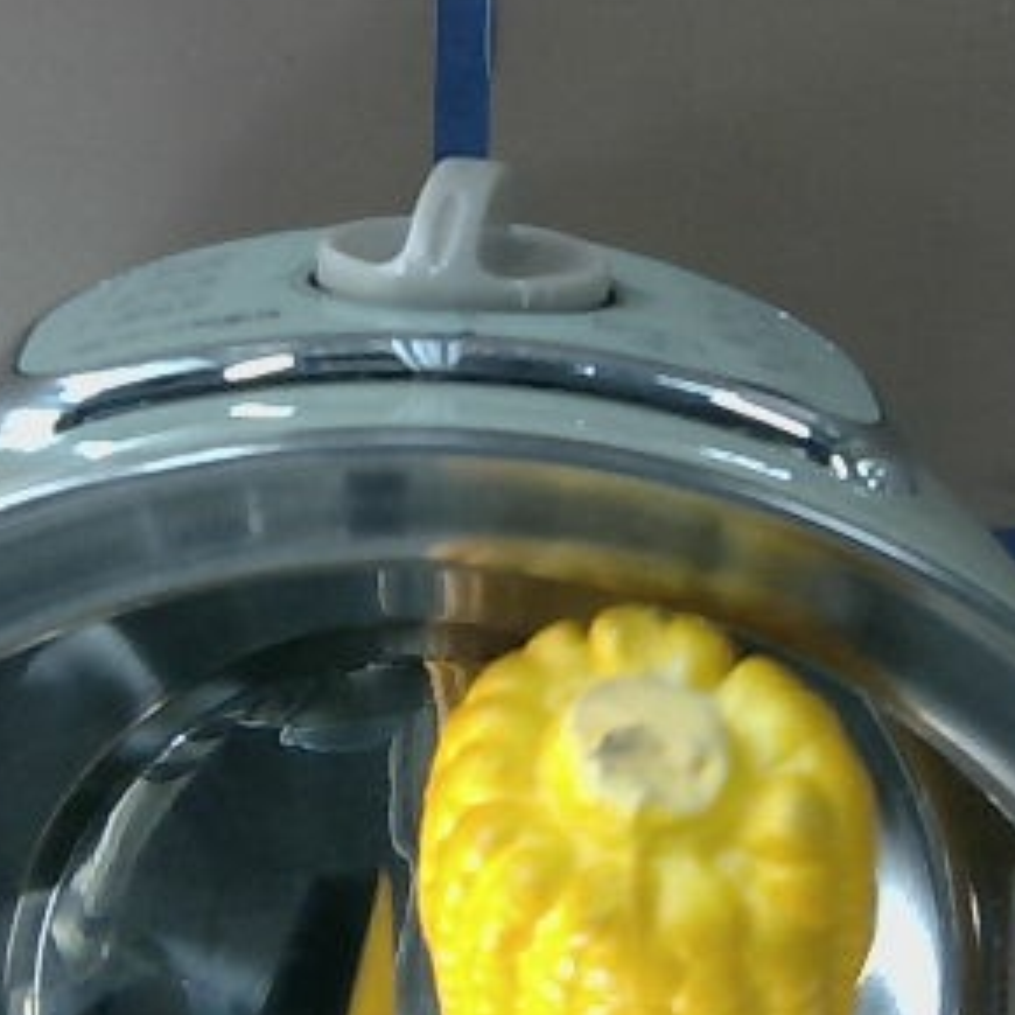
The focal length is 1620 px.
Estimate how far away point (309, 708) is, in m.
0.263
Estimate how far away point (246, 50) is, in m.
0.290
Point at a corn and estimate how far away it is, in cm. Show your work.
Location: (649, 827)
Edges: (421, 904), (873, 904)
Span in the image = 873 - 421 = 452 px
Real span ≈ 4.8 cm
Distance = focal length × real span / span in the image = 1620 × 4.8 / 452 = 17.2 cm
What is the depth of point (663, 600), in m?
0.175
